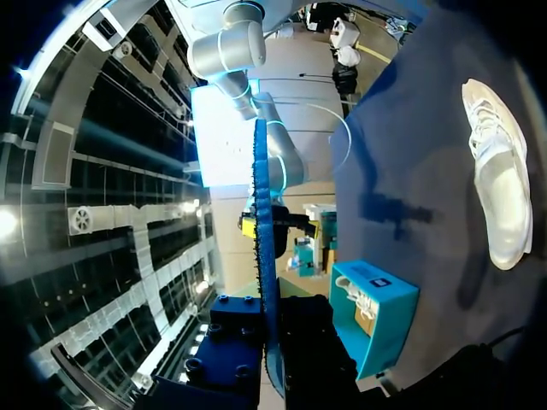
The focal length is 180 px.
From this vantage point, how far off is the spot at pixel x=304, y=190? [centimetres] I'd estimate 224.4 centimetres.
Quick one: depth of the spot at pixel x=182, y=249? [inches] The spot at pixel x=182, y=249 sits about 214.5 inches away.
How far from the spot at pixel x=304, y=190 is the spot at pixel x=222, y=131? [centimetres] About 123.0 centimetres, straight-line.
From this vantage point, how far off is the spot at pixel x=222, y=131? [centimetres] It's 151.1 centimetres away.
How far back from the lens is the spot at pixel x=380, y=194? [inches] The depth is 21.0 inches.
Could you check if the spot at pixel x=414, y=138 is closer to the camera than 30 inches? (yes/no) yes
